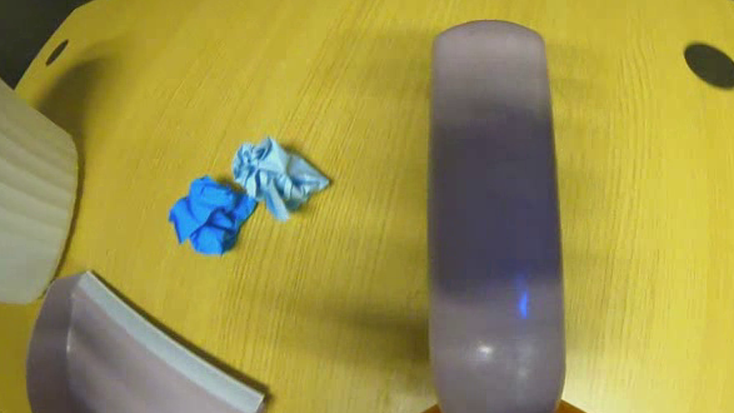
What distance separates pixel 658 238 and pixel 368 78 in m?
0.203

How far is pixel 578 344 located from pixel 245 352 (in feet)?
0.592

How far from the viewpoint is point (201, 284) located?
225mm

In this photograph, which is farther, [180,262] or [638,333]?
[180,262]

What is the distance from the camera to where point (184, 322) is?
0.221 metres

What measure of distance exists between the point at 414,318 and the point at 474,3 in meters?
0.245

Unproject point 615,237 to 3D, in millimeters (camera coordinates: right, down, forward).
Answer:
(127, 17, 175)

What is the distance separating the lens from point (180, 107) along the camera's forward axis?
27.5 cm

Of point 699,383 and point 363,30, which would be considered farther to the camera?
point 363,30

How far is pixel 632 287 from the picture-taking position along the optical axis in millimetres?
164

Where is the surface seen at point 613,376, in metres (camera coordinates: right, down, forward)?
(0.117, 0.096, 0.152)

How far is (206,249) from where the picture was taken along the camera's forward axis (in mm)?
220

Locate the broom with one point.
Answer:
(493, 205)

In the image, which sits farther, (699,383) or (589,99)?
(589,99)

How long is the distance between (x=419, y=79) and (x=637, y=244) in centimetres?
16.8

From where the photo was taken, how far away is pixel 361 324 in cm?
19.6

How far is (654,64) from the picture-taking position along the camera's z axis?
204 mm

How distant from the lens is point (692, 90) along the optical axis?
0.191m
